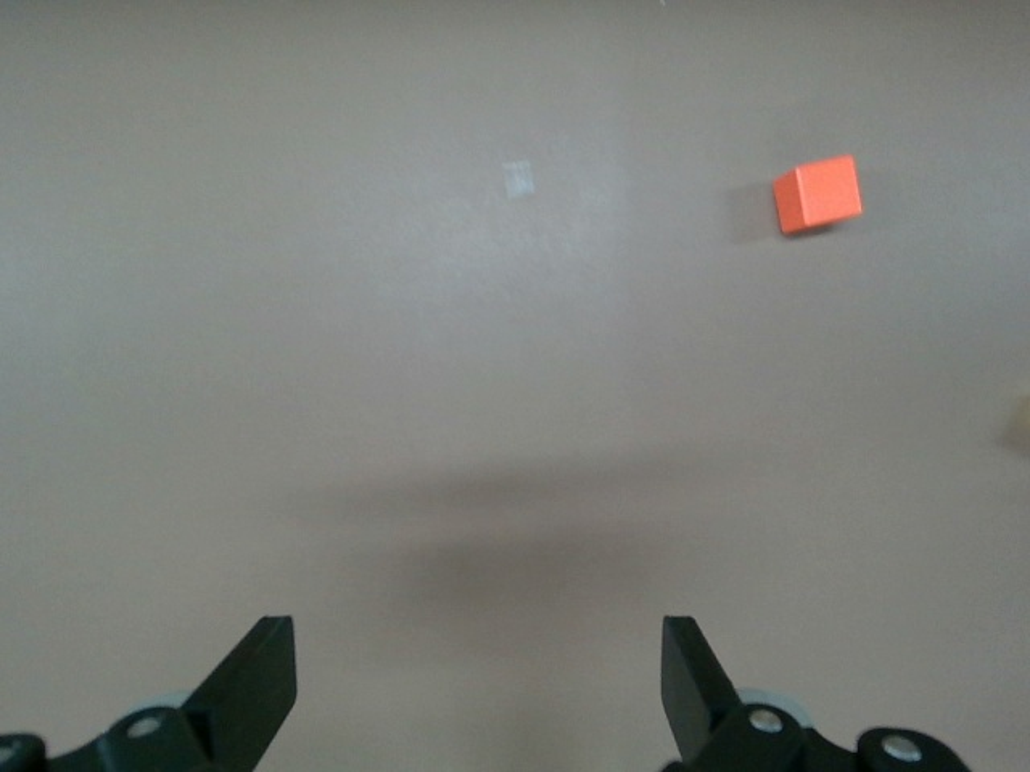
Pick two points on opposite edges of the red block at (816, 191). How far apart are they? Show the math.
Actual span ≈ 5.3 cm
Edge pixels: (809, 162), (825, 223)
Apparent span = √((825 − 809)² + (223 − 162)²) = 63 px
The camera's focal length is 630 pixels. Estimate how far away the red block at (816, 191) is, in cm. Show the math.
Depth = focal length × actual span / apparent span = 630 × 5.3 / 63 = 53.0 cm
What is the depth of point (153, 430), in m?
0.574
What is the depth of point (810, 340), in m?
0.574
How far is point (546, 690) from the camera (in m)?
0.601
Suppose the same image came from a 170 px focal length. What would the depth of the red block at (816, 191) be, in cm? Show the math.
Depth = focal length × actual span / apparent span = 170 × 5.3 / 63 = 14.3 cm
